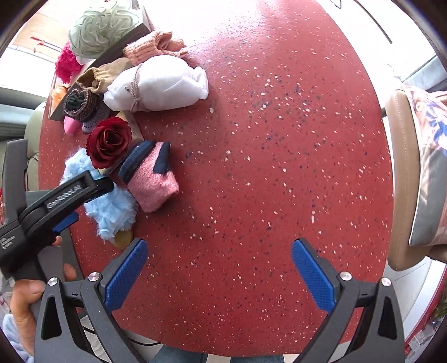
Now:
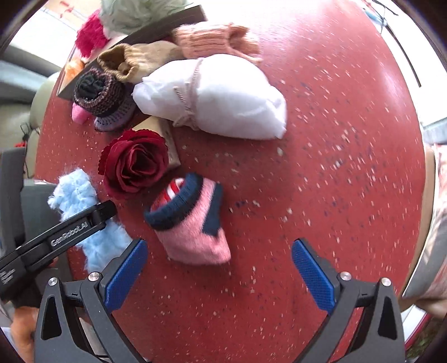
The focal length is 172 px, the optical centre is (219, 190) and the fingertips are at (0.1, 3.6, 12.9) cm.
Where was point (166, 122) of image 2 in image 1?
[129, 113]
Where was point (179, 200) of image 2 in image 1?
[135, 154]
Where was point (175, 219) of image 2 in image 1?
[134, 167]
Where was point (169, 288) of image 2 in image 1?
[152, 246]
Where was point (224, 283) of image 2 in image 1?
[191, 228]
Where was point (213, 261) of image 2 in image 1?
[164, 194]
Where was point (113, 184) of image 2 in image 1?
[97, 157]
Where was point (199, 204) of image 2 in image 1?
[151, 155]
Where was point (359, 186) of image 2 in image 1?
[292, 119]
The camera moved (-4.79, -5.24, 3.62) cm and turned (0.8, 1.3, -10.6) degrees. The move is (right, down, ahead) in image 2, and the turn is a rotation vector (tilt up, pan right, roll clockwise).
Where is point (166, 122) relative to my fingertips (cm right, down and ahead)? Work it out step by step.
Match in image 1: (129, 113)
Lens distortion: too large to triangulate
Depth by eye ≈ 14.3 cm
Right of the camera ≈ -4.8 cm
Down from the camera ≈ -6.2 cm
From the fingertips = (right, down, depth) - fingertips = (-4.8, -6.2, 14.3) - (0.1, 3.6, 12.9) = (-4.9, -9.8, 1.4) cm
Between the fingers? no
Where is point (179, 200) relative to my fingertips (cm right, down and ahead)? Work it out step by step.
Match in image 1: (135, 154)
Lens distortion: too large to triangulate
Depth by eye ≈ 11.2 cm
Right of the camera = (x - centre x) · depth / focal length = (179 - 219) · 11.2 / 172 = -2.6 cm
Down from the camera = (y - centre y) · depth / focal length = (200 - 190) · 11.2 / 172 = 0.7 cm
From the fingertips = (right, down, depth) - fingertips = (-2.6, 0.7, 11.2) - (0.1, 3.6, 12.9) = (-2.7, -2.9, -1.7) cm
Between the fingers? no
